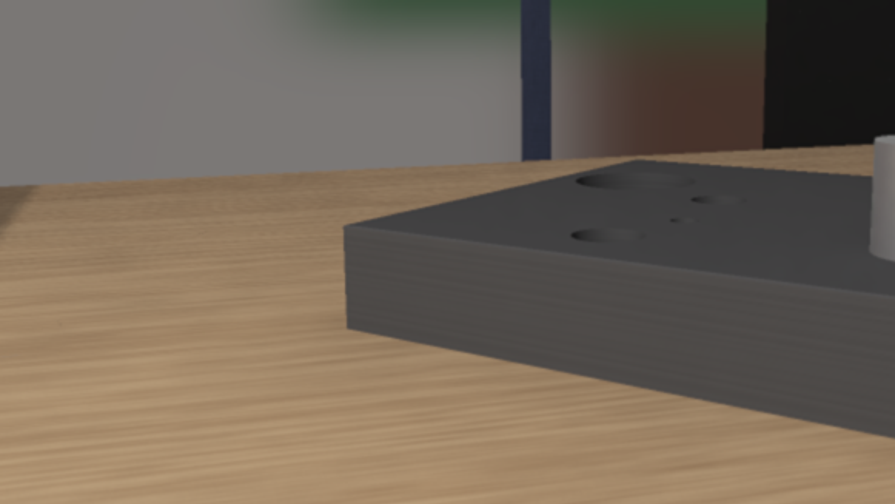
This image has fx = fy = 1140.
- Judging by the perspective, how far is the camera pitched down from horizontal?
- approximately 12 degrees
